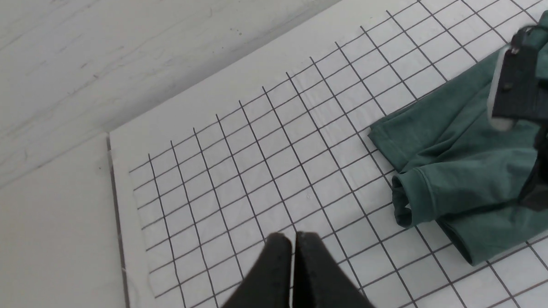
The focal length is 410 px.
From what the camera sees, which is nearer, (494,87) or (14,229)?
(494,87)

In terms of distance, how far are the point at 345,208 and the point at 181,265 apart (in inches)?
10.40

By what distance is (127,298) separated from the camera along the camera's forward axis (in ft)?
2.120

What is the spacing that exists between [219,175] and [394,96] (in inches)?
11.80

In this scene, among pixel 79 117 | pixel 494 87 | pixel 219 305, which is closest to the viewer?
pixel 494 87

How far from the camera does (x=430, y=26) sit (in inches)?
25.19

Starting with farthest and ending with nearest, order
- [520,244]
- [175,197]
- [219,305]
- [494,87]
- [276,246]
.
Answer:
[175,197], [219,305], [520,244], [494,87], [276,246]

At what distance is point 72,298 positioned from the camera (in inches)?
27.37

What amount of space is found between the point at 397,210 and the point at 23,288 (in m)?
0.667

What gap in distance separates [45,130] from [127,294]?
1.228 ft

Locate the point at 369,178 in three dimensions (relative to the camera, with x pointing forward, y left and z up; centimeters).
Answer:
(57.0, -13.2, -3.3)

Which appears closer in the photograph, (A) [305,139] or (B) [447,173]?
(B) [447,173]

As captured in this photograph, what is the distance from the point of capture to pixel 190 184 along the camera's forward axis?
0.690m

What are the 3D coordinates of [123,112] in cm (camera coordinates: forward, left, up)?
(83.1, 29.8, 8.3)

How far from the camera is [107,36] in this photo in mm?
685

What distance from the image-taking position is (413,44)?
63.7 cm

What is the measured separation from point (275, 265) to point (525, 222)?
1.431 feet

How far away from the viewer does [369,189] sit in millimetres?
563

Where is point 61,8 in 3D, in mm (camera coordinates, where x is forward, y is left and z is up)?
(624, 314, 215)

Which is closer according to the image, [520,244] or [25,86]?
[520,244]

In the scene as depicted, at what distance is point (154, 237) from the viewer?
67.1 cm

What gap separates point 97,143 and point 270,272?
0.837m

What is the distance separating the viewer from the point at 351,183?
1.893ft
